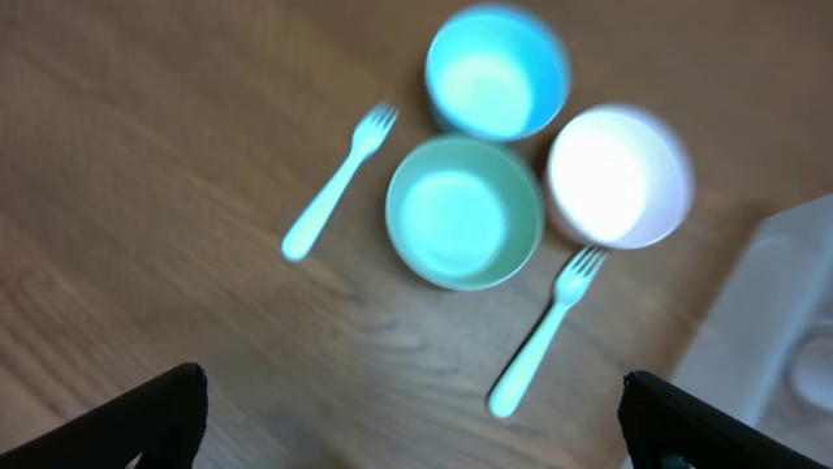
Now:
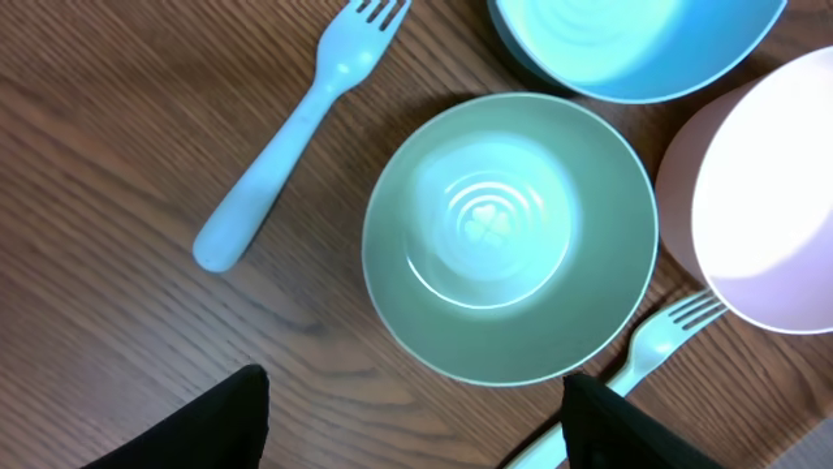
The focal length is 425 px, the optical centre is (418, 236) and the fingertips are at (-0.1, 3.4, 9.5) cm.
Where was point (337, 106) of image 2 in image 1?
[361, 168]
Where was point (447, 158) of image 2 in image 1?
[422, 183]
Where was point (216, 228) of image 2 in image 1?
[295, 234]
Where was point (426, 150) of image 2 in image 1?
[410, 180]
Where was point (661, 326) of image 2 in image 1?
[570, 277]
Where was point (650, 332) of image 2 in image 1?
[564, 282]
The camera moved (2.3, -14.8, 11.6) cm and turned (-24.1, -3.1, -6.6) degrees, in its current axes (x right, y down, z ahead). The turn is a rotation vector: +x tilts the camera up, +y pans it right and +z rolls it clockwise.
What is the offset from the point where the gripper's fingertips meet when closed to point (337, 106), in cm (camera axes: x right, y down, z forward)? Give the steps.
In image 1: (361, 168)
Lens distortion: small
Corrected for the turn = (361, 168) rotated by (24.1, 3.1, 6.6) degrees = (398, -47)
Shift in y = -47 - 106 = -153 px
Pixels from centre = -47 - 236 = -283 px
Depth = (focal length * move down - pixels from centre * move ahead) / shift = (425 * (-14.8) - (-283) * 11.6) / (-153) = (-6290 - (-3282.8)) / (-153) = -3007.2 / (-153) = 19.7 cm
Right of the camera = (x - centre x) * depth / focal length = (337 - 418) * 19.7 / 425 = -3.8 cm
Down from the camera = (y - centre y) * depth / focal length = (106 - 236) * 19.7 / 425 = -6.0 cm
Offset = (right, down, depth) - fingertips = (-3.8, -6.0, 19.7) - (-0.1, 3.4, 9.5) = (-3.7, -9.4, 10.2) cm
Between the fingers? no
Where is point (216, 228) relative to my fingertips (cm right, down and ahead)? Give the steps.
In image 1: (295, 234)
Lens distortion: small
Corrected for the turn = (295, 234) rotated by (24.1, 3.1, 6.6) degrees = (321, 30)
Shift in y = 30 - 228 = -198 px
Pixels from centre = 30 - 236 = -206 px
Depth = (focal length * move down - pixels from centre * move ahead) / shift = (425 * (-14.8) - (-206) * 11.6) / (-198) = (-6290 - (-2389.6)) / (-198) = -3900.4 / (-198) = 19.7 cm
Right of the camera = (x - centre x) * depth / focal length = (216 - 418) * 19.7 / 425 = -9.4 cm
Down from the camera = (y - centre y) * depth / focal length = (228 - 236) * 19.7 / 425 = -0.4 cm
Offset = (right, down, depth) - fingertips = (-9.4, -0.4, 19.7) - (-0.1, 3.4, 9.5) = (-9.3, -3.8, 10.2) cm
Between the fingers? no
